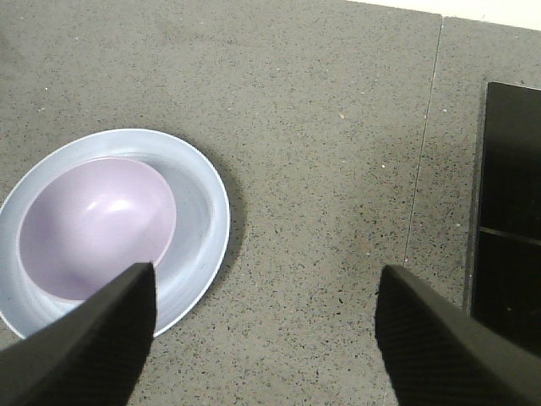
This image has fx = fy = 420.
Q1. how far do the fingers have to go forward to get to the bowl seen at column 104, row 217
A1. ~27.3 centimeters

Q2. The bowl seen at column 104, row 217, left or right of the fingertips, and how much?
A2. left: 15.9 centimeters

